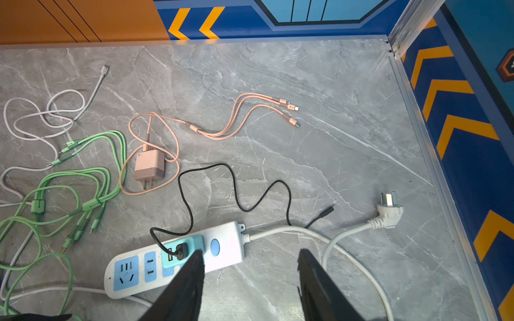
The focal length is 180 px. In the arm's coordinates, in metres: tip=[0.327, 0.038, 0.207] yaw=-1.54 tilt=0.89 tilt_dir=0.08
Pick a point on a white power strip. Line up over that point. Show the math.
White power strip: pixel (228, 248)
Going straight down, the gripper lands at: (259, 250)
Error right in the image ~ -0.043 m
Error up in the image ~ 0.003 m
Image right, in the arm's axes = (cos(yaw), sin(yaw)) = (cos(-1.54), sin(-1.54)) = (0.031, -1.000)
Image up, in the arm's axes = (-sin(yaw), cos(yaw)) = (1.000, 0.031)
Move = error right * image right + error up * image up = -0.043 * (0.031, -1.000) + 0.003 * (1.000, 0.031) = (0.002, 0.043) m
New position = tip + move = (0.327, 0.038) + (0.002, 0.043) = (0.329, 0.081) m
Distance to move = sqrt(0.002**2 + 0.043**2) = 0.043 m
Lined up to begin with (within 0.02 m)? 0.043 >= 0.02, so no
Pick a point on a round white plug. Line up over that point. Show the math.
Round white plug: pixel (390, 211)
Going straight down, the gripper lands at: (259, 250)
Error right in the image ~ 0.189 m
Error up in the image ~ 0.048 m
Image right, in the arm's axes = (cos(yaw), sin(yaw)) = (cos(-1.54), sin(-1.54)) = (0.031, -1.000)
Image up, in the arm's axes = (-sin(yaw), cos(yaw)) = (1.000, 0.031)
Move = error right * image right + error up * image up = 0.189 * (0.031, -1.000) + 0.048 * (1.000, 0.031) = (0.054, -0.188) m
New position = tip + move = (0.327, 0.038) + (0.054, -0.188) = (0.381, -0.150) m
Distance to move = sqrt(0.054**2 + (-0.188)**2) = 0.196 m
Lined up to begin with (within 0.02 m)? 0.196 >= 0.02, so no
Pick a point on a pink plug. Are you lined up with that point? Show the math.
Pink plug: pixel (149, 165)
Going straight down, the gripper lands at: (259, 250)
Error right in the image ~ -0.182 m
Error up in the image ~ 0.120 m
Image right, in the arm's axes = (cos(yaw), sin(yaw)) = (cos(-1.54), sin(-1.54)) = (0.031, -1.000)
Image up, in the arm's axes = (-sin(yaw), cos(yaw)) = (1.000, 0.031)
Move = error right * image right + error up * image up = -0.182 * (0.031, -1.000) + 0.120 * (1.000, 0.031) = (0.114, 0.186) m
New position = tip + move = (0.327, 0.038) + (0.114, 0.186) = (0.441, 0.224) m
Distance to move = sqrt(0.114**2 + 0.186**2) = 0.218 m
Lined up (within 0.02 m)? 0.218 >= 0.02, so no
